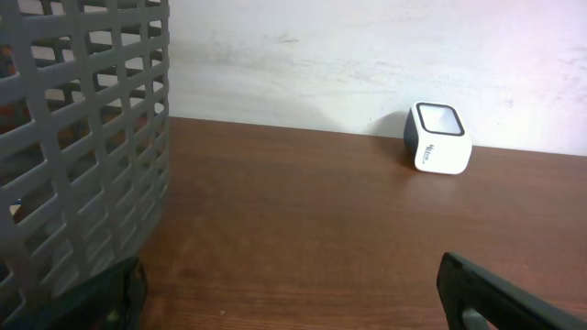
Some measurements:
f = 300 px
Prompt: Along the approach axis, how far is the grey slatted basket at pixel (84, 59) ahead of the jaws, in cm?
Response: 10.5 cm along the approach axis.

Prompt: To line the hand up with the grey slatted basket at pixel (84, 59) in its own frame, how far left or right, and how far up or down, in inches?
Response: Move 4.6 in left and 2.1 in up.

